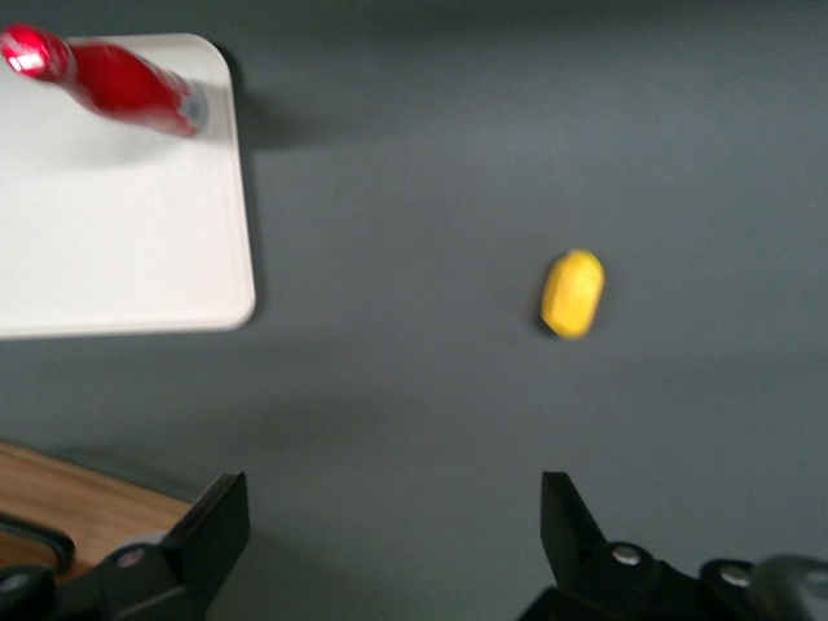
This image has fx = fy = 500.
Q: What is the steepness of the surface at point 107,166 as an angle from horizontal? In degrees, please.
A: 1
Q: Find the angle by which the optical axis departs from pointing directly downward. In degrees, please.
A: 13
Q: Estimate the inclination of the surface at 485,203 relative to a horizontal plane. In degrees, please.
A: 0
